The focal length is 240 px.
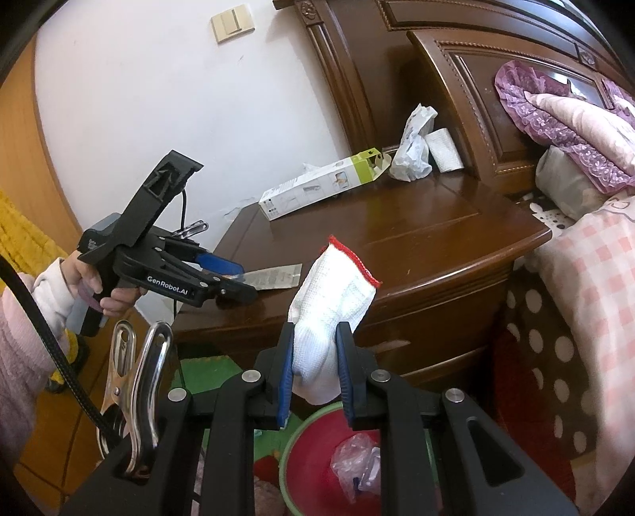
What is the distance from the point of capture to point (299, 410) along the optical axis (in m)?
0.412

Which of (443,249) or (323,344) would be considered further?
(443,249)

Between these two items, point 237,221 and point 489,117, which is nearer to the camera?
point 489,117

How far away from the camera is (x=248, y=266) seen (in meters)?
0.306

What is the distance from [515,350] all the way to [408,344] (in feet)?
0.550

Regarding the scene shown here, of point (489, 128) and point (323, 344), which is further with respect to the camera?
point (489, 128)

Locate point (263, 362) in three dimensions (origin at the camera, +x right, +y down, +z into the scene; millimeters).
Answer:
(-21, 37, 87)

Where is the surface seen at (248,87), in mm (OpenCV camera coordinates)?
(-151, -387, 410)

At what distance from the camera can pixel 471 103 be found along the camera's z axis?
0.922 feet

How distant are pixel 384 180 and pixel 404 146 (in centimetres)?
9.0

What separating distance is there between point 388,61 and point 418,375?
59.9 cm

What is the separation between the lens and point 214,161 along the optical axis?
1.659 ft

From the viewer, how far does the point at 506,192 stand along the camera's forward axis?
1.011 ft

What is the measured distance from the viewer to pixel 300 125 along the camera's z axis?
467mm

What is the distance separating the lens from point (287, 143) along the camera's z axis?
0.491m

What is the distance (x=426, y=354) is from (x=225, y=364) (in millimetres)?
808

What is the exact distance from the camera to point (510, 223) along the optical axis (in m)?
0.202

